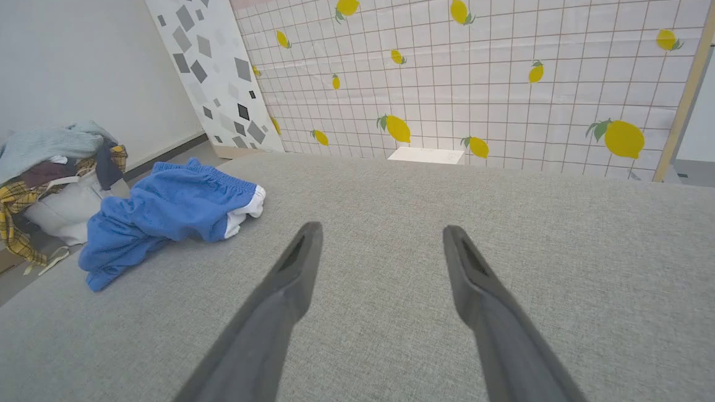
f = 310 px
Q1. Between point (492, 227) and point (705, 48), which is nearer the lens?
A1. Point (492, 227) is closer to the camera.

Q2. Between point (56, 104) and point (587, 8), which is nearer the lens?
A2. Point (587, 8) is closer to the camera.

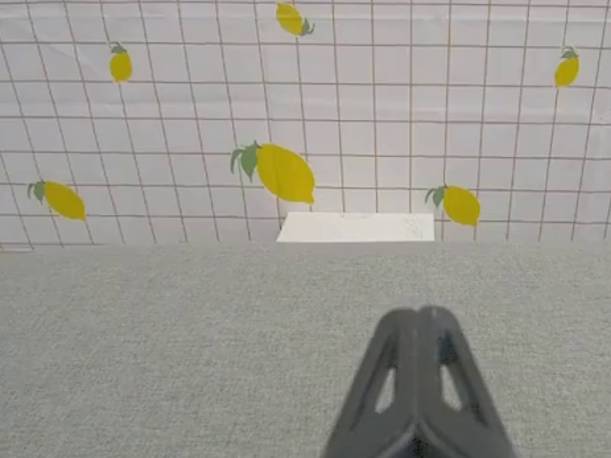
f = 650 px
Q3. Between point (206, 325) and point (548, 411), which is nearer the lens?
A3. Point (548, 411) is closer to the camera.

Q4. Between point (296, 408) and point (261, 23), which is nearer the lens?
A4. Point (296, 408) is closer to the camera.

